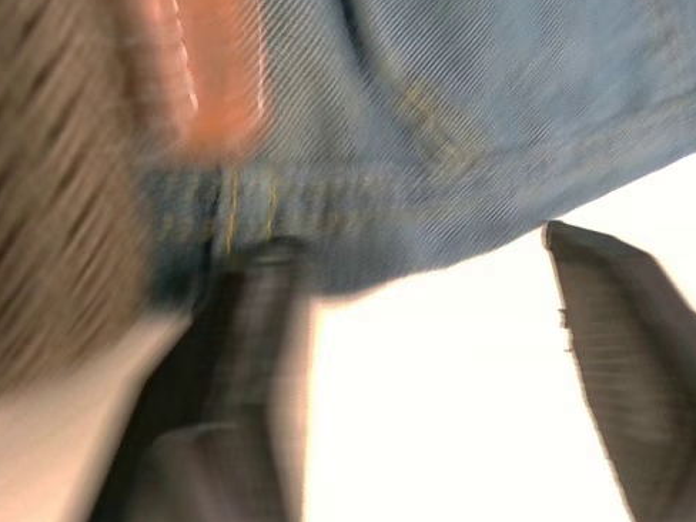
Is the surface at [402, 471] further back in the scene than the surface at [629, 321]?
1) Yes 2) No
1

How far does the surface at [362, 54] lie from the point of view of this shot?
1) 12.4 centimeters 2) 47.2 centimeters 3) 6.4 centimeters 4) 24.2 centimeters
1

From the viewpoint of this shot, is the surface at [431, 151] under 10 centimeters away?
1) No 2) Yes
1

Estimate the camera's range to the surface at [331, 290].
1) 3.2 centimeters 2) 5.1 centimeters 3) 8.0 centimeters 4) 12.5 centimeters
4

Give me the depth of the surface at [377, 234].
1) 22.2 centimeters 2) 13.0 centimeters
2

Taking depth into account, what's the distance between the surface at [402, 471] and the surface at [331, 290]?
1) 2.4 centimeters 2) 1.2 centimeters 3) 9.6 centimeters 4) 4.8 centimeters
4

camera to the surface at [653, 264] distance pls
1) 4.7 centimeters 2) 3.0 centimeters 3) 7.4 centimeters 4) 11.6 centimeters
3

